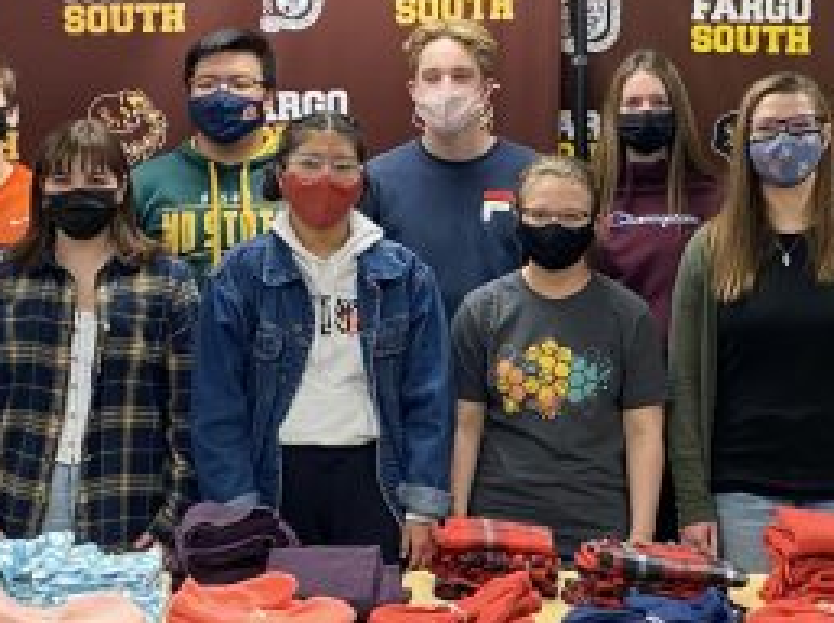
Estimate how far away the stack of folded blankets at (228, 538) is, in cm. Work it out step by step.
Edge pixels: (173, 540), (298, 540)
Actual size ≈ 20.6 cm
Size in the image = 298 - 173 = 125 px
Focal length ≈ 1570 px
Depth = focal length · actual size / size in the image = 1570 · 20.6 / 125 = 258.7 cm
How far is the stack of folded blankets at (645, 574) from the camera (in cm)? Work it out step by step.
Edge pixels: (565, 582), (745, 581)
Actual size ≈ 29.6 cm
Size in the image = √((745 - 565)² + (582 - 581)²) = 180 px
Depth = focal length · actual size / size in the image = 1570 · 29.6 / 180 = 258.2 cm
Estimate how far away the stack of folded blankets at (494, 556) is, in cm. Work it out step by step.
Edge pixels: (429, 563), (559, 561)
Actual size ≈ 22.3 cm
Size in the image = √((559 - 429)² + (563 - 561)²) = 130 px
Depth = focal length · actual size / size in the image = 1570 · 22.3 / 130 = 269.3 cm
